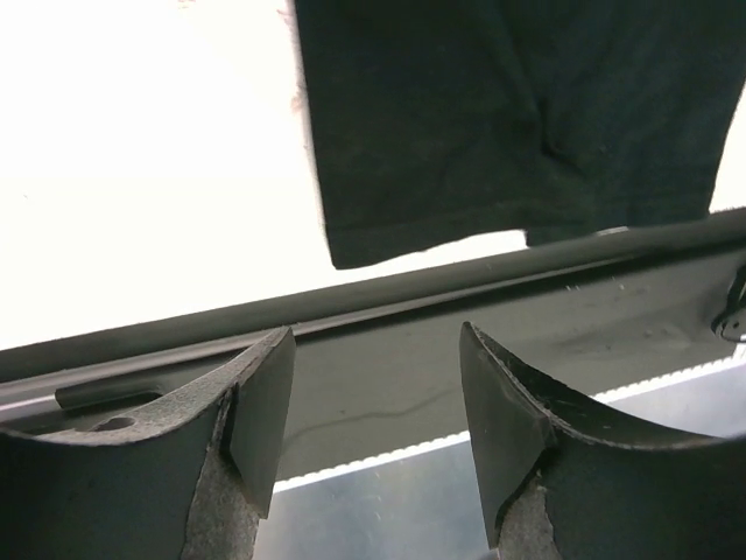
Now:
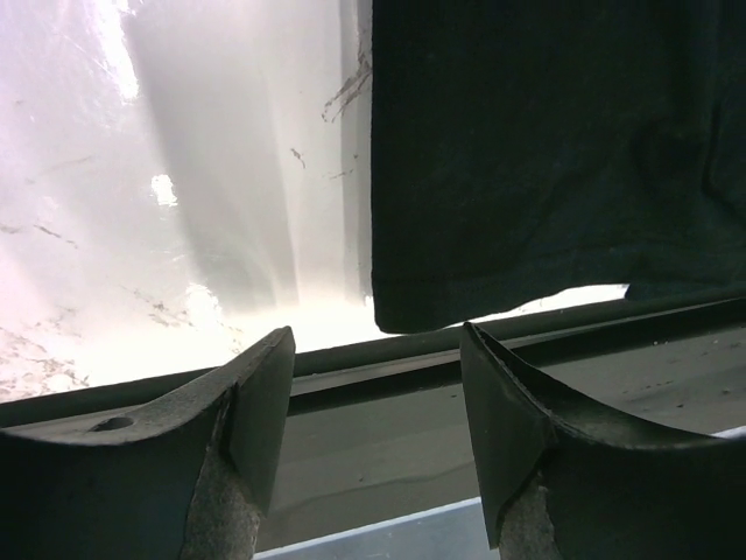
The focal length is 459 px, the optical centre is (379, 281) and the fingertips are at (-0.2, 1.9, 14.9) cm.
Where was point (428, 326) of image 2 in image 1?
[367, 261]
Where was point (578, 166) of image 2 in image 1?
[456, 143]
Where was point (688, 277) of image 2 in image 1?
[561, 221]
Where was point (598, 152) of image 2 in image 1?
[468, 133]
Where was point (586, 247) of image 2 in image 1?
[480, 204]
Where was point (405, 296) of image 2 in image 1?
[347, 240]
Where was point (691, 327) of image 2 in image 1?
[597, 274]
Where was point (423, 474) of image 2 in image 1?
[395, 409]
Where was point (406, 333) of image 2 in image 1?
[353, 268]
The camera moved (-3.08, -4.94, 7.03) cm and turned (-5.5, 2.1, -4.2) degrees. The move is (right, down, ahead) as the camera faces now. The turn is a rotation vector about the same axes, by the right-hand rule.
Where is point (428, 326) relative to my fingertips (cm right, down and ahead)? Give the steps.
Same point in image 1: (367, 261)
Lens distortion: small
With the camera's turn undone = (367, 261) rotated by (5.5, -2.1, 4.2) degrees = (353, 215)
Parallax in y = 215 - 326 = -111 px
Pixels from centre = 215 - 281 = -66 px
Depth = (focal length * move down - pixels from centre * move ahead) / parallax = (459 * (-4.94) - (-66) * 7.03) / (-111) = (-2267.46 - (-463.98)) / (-111) = -1803.48 / (-111) = 16.2 cm
Right of the camera = (x - centre x) * depth / focal length = (428 - 379) * 16.2 / 459 = 1.7 cm
Down from the camera = (y - centre y) * depth / focal length = (326 - 281) * 16.2 / 459 = 1.6 cm
From the fingertips = (right, down, depth) - fingertips = (1.7, 1.6, 16.2) - (-0.2, 1.9, 14.9) = (1.9, -0.3, 1.3) cm
Between the fingers? maybe
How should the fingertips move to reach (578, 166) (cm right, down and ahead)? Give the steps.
Same point in image 1: (456, 143)
Lens distortion: small
With the camera's turn undone = (456, 143) rotated by (5.5, -2.1, 4.2) degrees = (453, 100)
Parallax in x = 453 - 578 = -125 px
Pixels from centre = 453 - 379 = 74 px
Depth = (focal length * move right - pixels from centre * move ahead) / parallax = (459 * (-3.08) - 74 * 7.03) / (-125) = (-1413.72 - 520.22) / (-125) = -1933.94 / (-125) = 15.5 cm
Right of the camera = (x - centre x) * depth / focal length = (578 - 379) * 15.5 / 459 = 6.7 cm
Down from the camera = (y - centre y) * depth / focal length = (166 - 281) * 15.5 / 459 = -3.9 cm
From the fingertips = (right, down, depth) - fingertips = (6.7, -3.9, 15.5) - (-0.2, 1.9, 14.9) = (6.9, -5.8, 0.6) cm
Between the fingers? no
